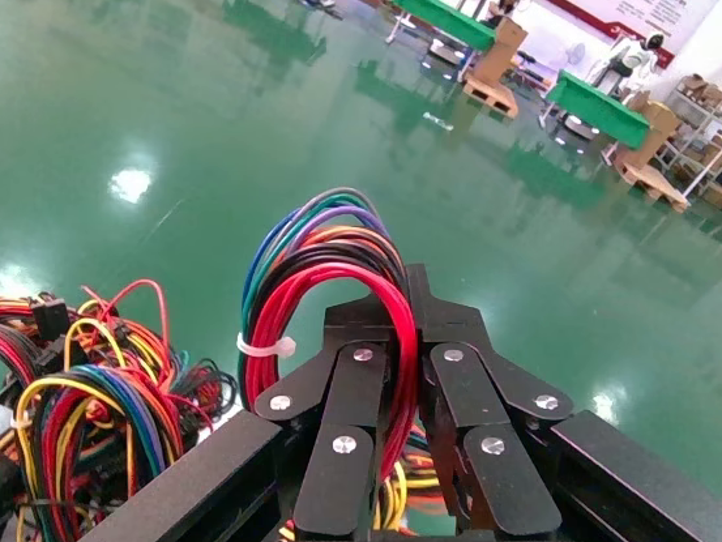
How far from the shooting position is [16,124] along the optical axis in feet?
7.485

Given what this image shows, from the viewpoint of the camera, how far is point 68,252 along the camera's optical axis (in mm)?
1909

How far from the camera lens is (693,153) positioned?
6.763 metres

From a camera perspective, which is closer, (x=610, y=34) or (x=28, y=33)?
(x=28, y=33)

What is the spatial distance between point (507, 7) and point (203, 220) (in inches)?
203.11

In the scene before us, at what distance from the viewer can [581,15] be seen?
7023 millimetres

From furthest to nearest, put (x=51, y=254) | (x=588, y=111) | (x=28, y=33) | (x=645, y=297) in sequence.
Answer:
(x=588, y=111), (x=645, y=297), (x=28, y=33), (x=51, y=254)

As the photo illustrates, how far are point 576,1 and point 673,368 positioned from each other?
213.61 inches

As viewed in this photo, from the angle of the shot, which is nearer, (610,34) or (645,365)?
(645,365)

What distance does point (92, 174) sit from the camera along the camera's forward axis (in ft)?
7.429

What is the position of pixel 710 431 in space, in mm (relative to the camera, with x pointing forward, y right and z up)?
(2969, 1841, -846)

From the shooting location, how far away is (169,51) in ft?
11.445

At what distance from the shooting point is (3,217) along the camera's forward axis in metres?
1.880

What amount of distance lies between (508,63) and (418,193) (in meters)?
3.133

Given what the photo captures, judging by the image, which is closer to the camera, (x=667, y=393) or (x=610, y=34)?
(x=667, y=393)

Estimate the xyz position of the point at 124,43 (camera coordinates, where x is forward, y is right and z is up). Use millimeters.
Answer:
(3298, -1375, 1322)

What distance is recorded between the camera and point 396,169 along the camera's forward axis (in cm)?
367.0

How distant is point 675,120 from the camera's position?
5.860 meters

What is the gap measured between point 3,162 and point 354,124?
2.286 meters

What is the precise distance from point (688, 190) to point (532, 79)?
7.413ft

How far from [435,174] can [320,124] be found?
0.853 metres

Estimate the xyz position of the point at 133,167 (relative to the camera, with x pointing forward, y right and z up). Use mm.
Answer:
(2419, -967, 439)

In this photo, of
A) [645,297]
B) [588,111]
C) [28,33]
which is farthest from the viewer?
[588,111]
